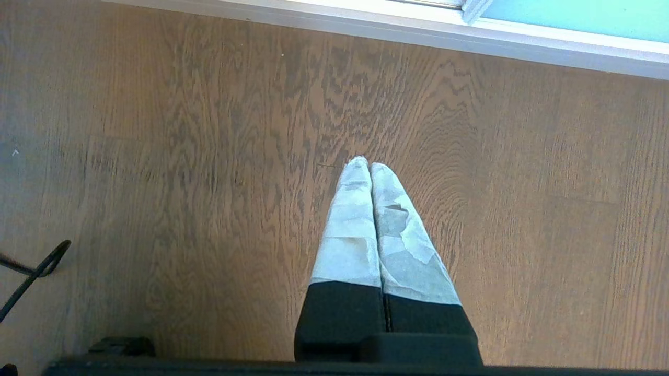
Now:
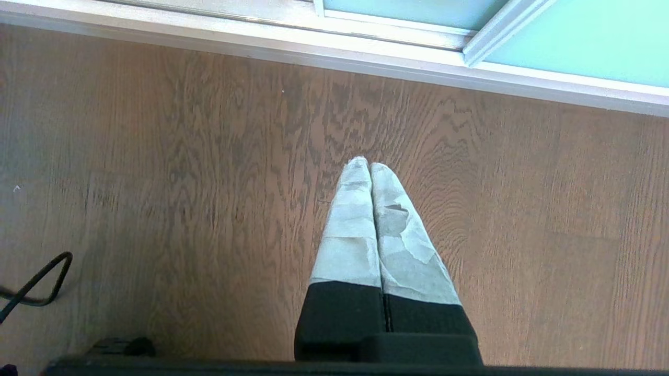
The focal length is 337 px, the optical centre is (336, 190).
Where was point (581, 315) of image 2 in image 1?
[582, 279]
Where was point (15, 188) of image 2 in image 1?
[14, 152]
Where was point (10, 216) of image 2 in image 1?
[9, 181]
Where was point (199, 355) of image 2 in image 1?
[198, 320]
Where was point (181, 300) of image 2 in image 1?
[180, 264]
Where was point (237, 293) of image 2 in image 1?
[236, 258]
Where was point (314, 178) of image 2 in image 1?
[314, 142]
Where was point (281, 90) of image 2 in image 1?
[280, 53]
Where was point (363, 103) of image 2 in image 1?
[362, 66]
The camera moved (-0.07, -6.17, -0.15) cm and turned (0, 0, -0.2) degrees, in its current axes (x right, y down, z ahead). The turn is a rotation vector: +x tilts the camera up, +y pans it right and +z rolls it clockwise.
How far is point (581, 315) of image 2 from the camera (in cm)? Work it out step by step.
In image 1: (582, 279)
Lens distortion: small
Corrected for the turn = (582, 279) rotated by (0, 0, 0.2) degrees = (582, 280)
Parallax in y = 280 − 315 = -35 px
Pixels from centre = 280 − 190 = 90 px
Depth = (focal length × move down − pixels from centre × move ahead) / parallax = (337 × (-6.17) − 90 × (-0.15)) / (-35) = (-2079.29 − (-13.5)) / (-35) = -2065.79 / (-35) = 59.0 cm
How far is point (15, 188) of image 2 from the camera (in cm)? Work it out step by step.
In image 1: (14, 152)
Lens distortion: small
Corrected for the turn = (14, 152) rotated by (0, 0, 0.2) degrees = (14, 151)
Parallax in y = 151 − 188 = -37 px
Pixels from centre = 151 − 190 = -39 px
Depth = (focal length × move down − pixels from centre × move ahead) / parallax = (337 × (-6.17) − (-39) × (-0.15)) / (-37) = (-2079.29 − 5.85) / (-37) = -2085.14 / (-37) = 56.4 cm
